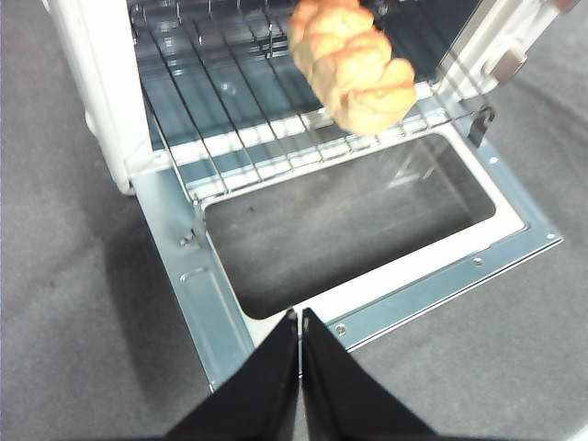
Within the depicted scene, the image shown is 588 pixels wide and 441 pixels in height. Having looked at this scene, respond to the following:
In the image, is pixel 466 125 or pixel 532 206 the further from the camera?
pixel 466 125

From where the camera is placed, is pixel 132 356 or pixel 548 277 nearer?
pixel 132 356

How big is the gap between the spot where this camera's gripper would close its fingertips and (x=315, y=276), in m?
0.19

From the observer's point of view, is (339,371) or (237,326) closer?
(339,371)

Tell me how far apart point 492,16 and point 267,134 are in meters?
0.19

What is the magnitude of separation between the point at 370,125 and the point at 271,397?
22.5cm

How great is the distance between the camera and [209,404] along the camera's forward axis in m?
0.07

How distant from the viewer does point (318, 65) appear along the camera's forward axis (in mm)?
277

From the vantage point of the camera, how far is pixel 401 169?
1.274 ft

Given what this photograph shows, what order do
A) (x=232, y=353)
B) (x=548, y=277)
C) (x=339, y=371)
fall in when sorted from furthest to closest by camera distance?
1. (x=548, y=277)
2. (x=232, y=353)
3. (x=339, y=371)

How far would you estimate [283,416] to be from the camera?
0.08m

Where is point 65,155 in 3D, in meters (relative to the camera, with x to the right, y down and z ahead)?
(-0.181, -0.050, 0.323)

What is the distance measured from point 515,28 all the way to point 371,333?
10.76 inches

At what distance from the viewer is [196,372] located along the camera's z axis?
10.77 inches

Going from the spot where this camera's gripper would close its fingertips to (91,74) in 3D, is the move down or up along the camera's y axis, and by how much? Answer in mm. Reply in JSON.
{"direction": "up", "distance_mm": 94}

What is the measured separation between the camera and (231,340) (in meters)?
0.25

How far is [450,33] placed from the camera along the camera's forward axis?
13.15 inches

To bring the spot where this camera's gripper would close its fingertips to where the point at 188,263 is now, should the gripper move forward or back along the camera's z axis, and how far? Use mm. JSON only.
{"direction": "forward", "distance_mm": 130}

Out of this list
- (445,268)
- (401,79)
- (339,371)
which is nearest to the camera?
(339,371)

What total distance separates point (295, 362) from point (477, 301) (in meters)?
0.29

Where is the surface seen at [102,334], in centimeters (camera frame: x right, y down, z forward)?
(-12.9, 7.4, 27.2)

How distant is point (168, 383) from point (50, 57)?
29.4 cm

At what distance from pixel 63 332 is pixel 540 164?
17.66 inches

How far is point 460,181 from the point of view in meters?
0.40

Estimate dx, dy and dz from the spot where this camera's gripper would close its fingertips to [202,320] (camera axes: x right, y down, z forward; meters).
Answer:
(-0.058, 0.032, 0.116)

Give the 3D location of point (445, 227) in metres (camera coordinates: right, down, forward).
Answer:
(0.127, 0.006, 0.369)

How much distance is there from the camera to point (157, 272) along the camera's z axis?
0.30 meters
